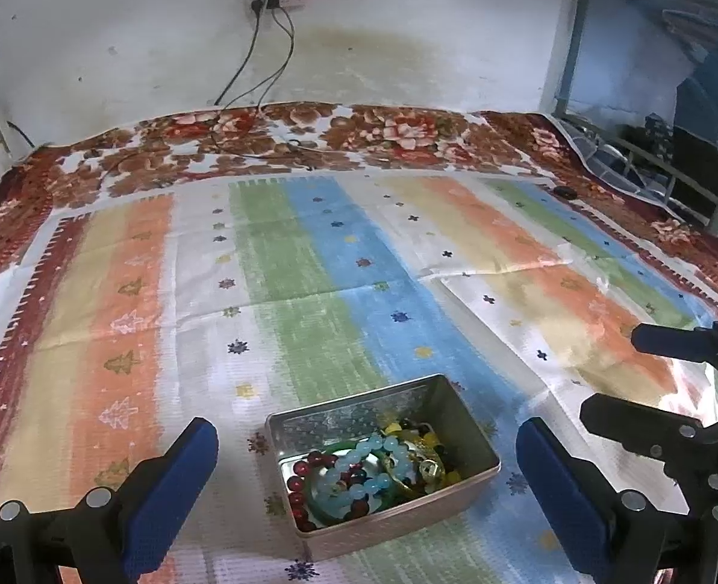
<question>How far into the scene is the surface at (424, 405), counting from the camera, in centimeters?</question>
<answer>29.5</answer>
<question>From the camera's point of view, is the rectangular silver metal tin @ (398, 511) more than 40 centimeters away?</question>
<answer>No</answer>
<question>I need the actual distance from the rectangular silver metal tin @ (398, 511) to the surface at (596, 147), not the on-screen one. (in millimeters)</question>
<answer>1504</answer>
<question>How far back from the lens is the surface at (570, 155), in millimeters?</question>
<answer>1158</answer>
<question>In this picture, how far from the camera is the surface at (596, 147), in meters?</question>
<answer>1.161</answer>
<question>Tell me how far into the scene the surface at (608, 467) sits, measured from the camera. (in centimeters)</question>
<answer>27.0</answer>
